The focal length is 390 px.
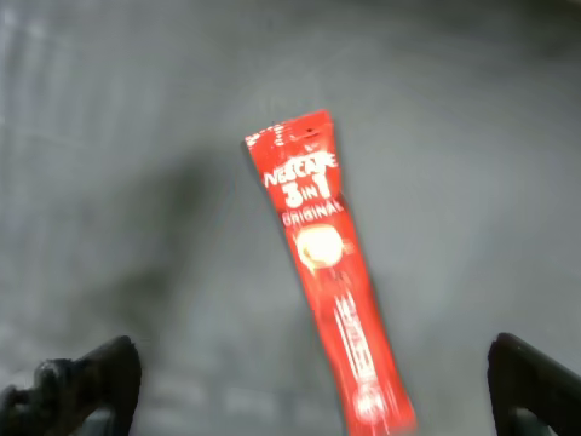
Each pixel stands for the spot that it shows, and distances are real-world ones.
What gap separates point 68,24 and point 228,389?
175 millimetres

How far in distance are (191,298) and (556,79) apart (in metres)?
0.185

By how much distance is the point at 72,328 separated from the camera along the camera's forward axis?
192mm

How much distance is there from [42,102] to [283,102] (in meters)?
0.101

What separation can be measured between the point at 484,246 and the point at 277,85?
115 mm

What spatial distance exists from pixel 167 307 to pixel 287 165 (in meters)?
0.088

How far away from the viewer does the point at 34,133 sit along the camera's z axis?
17.4 centimetres

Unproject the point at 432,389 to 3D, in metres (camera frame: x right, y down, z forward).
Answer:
(0.070, 0.084, 0.187)

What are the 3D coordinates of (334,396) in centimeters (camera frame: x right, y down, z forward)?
(2.2, 8.8, 19.2)

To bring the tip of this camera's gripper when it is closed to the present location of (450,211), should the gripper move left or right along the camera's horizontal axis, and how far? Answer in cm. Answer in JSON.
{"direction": "right", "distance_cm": 6.6}

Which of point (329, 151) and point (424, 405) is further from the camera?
point (424, 405)

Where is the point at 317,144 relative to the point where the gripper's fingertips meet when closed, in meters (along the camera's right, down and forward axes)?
(0.006, -0.065, 0.070)

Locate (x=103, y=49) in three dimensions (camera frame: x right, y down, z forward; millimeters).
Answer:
(-76, -69, 164)

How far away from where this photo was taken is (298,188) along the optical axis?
16.7 centimetres

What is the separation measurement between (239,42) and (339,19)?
0.042m

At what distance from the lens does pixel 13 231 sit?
183mm

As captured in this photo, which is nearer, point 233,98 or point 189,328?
point 233,98

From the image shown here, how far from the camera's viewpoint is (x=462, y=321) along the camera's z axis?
0.588 feet

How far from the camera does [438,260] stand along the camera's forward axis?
0.175 metres

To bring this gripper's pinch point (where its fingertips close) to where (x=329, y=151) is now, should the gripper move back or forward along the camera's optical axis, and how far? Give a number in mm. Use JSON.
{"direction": "forward", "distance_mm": 70}

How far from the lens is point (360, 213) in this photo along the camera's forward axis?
0.573ft

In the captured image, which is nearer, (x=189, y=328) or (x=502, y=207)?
(x=502, y=207)

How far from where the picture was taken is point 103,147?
0.568 feet

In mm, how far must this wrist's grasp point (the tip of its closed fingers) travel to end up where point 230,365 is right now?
109

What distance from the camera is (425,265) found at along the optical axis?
0.175 m
